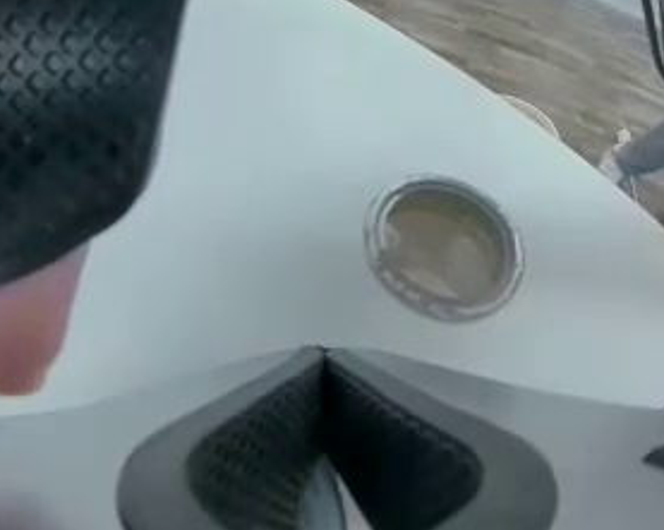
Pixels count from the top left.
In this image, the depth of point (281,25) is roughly 22.3 cm.
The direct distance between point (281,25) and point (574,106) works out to 180.1 cm.
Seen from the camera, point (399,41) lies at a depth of 21.7 cm.
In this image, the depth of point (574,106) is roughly 144.0 cm.
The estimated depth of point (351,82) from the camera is 19.1 cm.
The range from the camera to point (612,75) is 163.7 cm.
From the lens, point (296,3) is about 24.3 cm away.
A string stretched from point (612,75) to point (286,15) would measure 237.7 cm.
